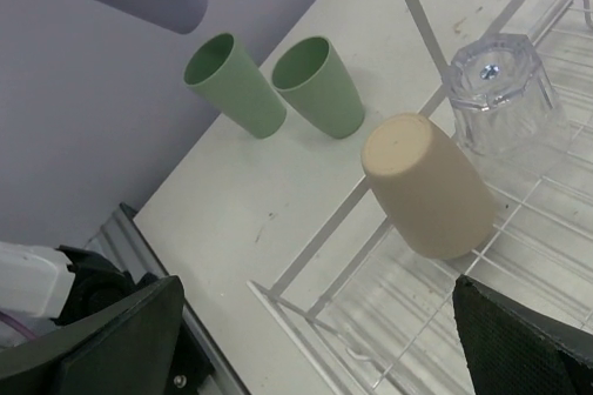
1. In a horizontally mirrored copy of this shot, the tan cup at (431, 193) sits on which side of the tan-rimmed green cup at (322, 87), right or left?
left
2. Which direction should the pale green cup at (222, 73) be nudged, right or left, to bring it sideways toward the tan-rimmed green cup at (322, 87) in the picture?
right
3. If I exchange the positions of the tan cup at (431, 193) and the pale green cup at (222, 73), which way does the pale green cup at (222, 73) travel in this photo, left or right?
right
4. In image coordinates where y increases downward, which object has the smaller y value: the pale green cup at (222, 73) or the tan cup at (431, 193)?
the pale green cup
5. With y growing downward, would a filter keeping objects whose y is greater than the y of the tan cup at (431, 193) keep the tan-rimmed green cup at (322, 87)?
no
